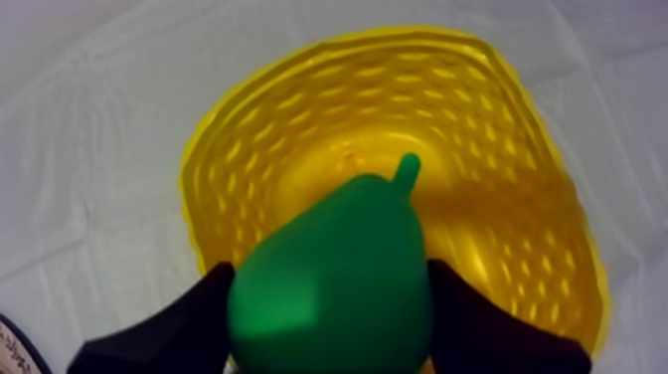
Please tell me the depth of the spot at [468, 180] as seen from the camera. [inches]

That's 10.2 in.

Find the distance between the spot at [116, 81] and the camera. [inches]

Somewhere near 12.4 in.

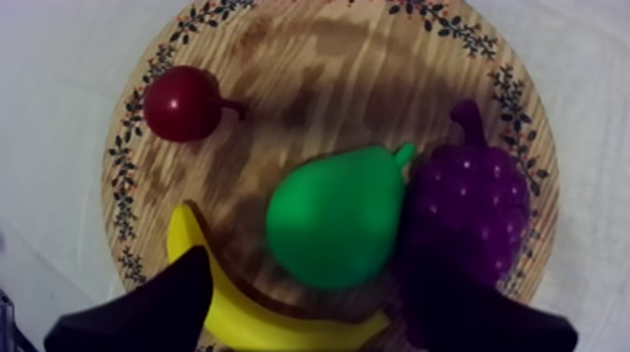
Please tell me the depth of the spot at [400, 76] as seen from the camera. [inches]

That's 8.2 in.

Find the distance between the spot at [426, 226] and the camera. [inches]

Somewhere near 6.4 in.

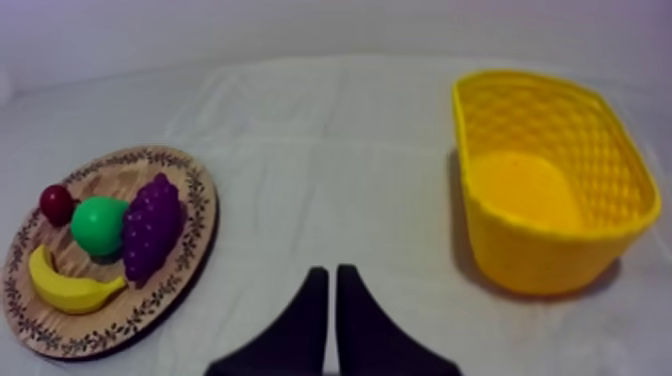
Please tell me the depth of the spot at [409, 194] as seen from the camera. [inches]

That's 15.9 in.

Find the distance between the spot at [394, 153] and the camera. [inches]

Somewhere near 17.8 in.

